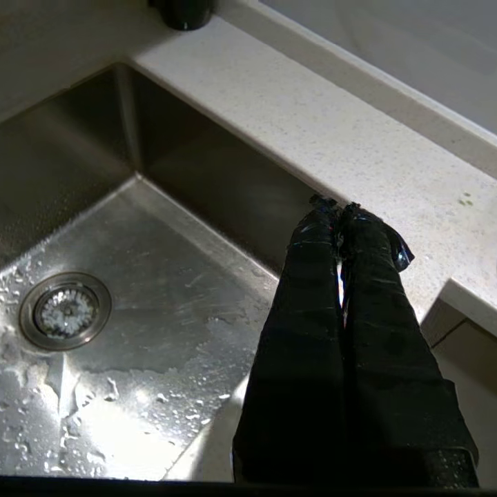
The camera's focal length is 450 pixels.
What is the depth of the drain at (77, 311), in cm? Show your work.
Physical size: about 11.3 cm
Opposite edges: (20, 311), (110, 311)
Size in pixels = 110 - 20 = 90 px
Distance from the camera = focal length * physical size / size in pixels = 450 * 11.3 / 90 = 56.5 cm
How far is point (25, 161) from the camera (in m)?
0.55
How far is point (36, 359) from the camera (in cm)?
56.4
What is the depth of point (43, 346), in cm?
57.4
